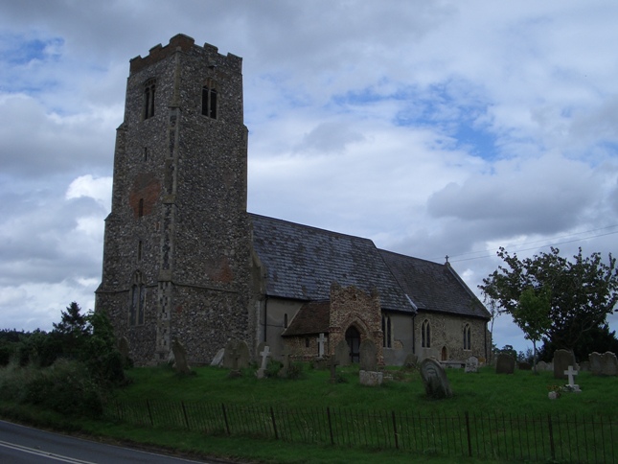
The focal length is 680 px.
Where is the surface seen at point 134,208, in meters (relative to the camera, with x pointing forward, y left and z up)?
(37.28, 9.61, 1.29)

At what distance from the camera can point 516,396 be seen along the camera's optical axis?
20297 millimetres

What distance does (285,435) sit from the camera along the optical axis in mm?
18406

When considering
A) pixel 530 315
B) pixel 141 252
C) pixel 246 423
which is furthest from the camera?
pixel 141 252

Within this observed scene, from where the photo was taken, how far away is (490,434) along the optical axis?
16.6 m

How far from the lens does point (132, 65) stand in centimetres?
4025

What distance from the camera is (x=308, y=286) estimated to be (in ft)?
129

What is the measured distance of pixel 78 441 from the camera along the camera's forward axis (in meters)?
20.9

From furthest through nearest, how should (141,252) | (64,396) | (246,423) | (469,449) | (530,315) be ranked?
(141,252) → (530,315) → (64,396) → (246,423) → (469,449)

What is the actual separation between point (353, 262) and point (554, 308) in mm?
13809

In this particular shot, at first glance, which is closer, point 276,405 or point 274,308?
point 276,405

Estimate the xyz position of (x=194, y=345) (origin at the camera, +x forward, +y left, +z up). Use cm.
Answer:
(3481, 587, -584)

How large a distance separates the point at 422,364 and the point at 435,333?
958 inches

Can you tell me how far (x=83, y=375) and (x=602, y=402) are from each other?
17984 millimetres

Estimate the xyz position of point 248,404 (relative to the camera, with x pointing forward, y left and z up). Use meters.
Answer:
(22.25, 1.98, -5.66)

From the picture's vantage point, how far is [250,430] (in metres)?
19.1

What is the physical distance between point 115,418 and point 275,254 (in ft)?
58.6

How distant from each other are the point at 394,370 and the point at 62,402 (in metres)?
13.0

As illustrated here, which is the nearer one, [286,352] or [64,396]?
[64,396]

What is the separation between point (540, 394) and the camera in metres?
20.5

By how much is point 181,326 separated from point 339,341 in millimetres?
8084

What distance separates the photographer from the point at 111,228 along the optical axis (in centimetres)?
3806

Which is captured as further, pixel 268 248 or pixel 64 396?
pixel 268 248
